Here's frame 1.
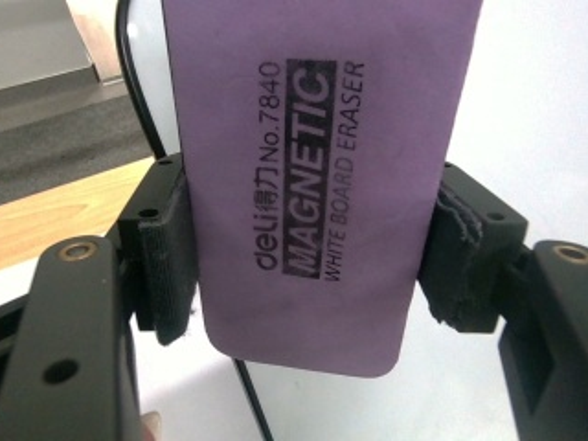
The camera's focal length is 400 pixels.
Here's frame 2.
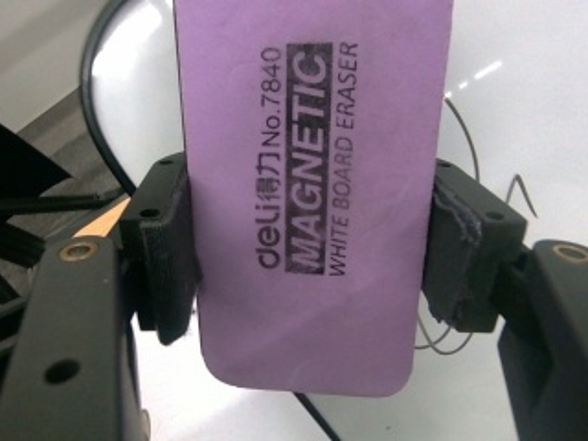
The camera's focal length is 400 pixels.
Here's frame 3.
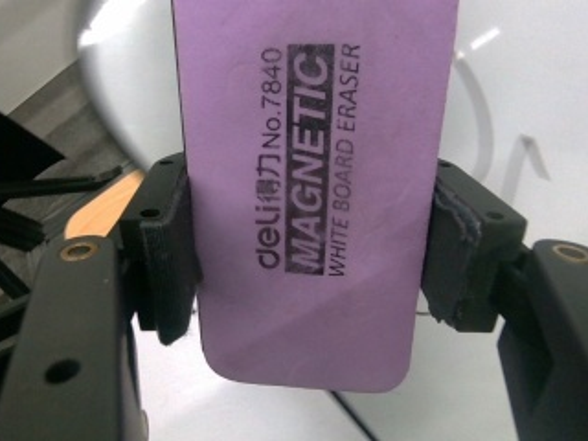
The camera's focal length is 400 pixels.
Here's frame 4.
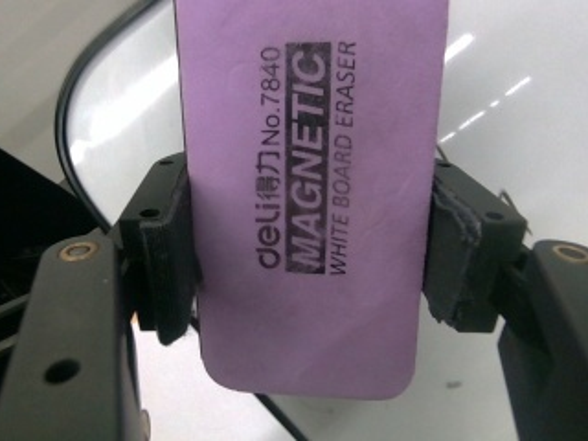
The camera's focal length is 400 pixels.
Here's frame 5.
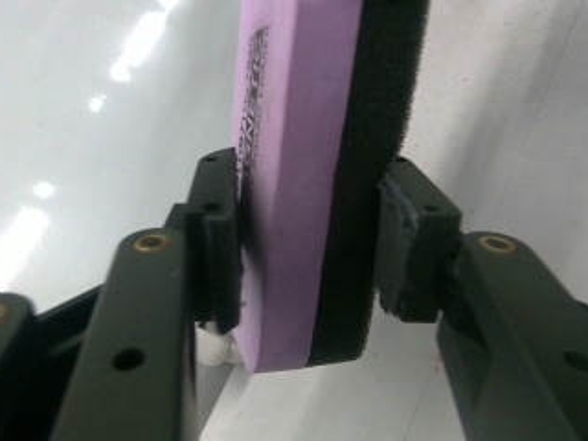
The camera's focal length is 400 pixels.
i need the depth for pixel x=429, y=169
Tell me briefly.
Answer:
18.6 cm or so.
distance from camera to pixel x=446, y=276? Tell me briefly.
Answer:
7.9 cm or so.
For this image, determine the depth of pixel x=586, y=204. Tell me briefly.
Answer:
Around 14.9 cm.
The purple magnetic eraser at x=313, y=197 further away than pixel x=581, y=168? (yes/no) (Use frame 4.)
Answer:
no
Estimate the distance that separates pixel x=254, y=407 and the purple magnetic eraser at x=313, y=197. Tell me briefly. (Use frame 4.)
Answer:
~25.2 cm
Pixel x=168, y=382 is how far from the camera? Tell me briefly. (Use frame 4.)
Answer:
I'd say 33.4 cm.
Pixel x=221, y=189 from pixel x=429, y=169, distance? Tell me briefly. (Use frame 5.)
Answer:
roughly 12.8 cm
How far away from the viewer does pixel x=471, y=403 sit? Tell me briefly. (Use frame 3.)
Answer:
Depth: 25.2 cm.
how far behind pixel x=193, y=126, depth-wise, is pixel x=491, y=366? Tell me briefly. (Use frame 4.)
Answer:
I'd say 16.3 cm.
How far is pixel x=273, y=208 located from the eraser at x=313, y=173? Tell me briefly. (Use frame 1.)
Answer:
1.3 cm
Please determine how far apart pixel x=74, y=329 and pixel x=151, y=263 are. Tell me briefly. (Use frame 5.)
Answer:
My estimate is 1.7 cm.
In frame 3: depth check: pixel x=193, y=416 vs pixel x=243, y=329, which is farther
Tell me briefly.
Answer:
That would be pixel x=193, y=416.
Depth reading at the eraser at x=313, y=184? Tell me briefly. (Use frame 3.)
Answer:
The depth is 9.4 cm.
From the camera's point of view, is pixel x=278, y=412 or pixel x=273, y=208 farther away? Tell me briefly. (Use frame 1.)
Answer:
Pixel x=278, y=412 is the more distant one.
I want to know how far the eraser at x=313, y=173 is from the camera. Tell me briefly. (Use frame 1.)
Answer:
8.9 cm from the camera.
